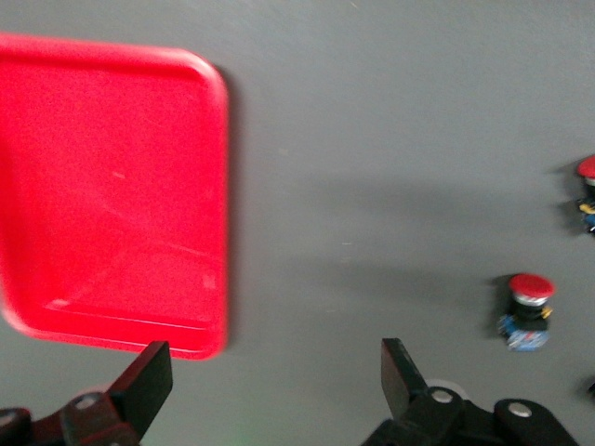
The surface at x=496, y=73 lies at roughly 31.6 centimetres from the camera.
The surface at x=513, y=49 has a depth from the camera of 30.8 centimetres.
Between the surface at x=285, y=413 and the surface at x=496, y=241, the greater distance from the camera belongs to the surface at x=285, y=413.
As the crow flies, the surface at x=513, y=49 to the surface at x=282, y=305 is 33.7 centimetres.
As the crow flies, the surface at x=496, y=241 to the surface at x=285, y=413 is 34.1 centimetres.
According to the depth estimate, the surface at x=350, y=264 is 39.3 centimetres from the camera.
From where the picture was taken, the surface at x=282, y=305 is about 41.8 centimetres away.
